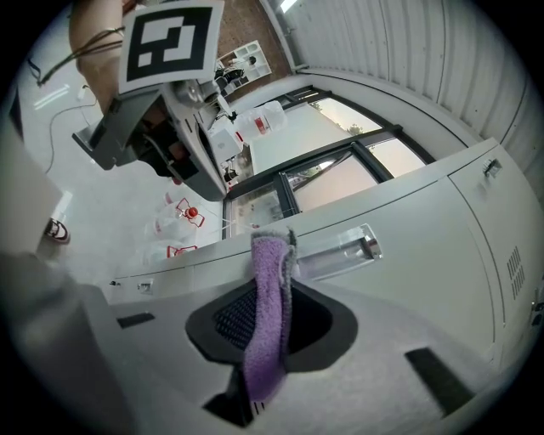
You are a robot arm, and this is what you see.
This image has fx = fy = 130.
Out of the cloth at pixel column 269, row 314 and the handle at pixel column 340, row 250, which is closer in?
the cloth
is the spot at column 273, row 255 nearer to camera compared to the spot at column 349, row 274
yes
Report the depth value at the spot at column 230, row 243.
18.8 centimetres
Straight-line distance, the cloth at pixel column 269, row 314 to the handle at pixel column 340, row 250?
9.9 centimetres
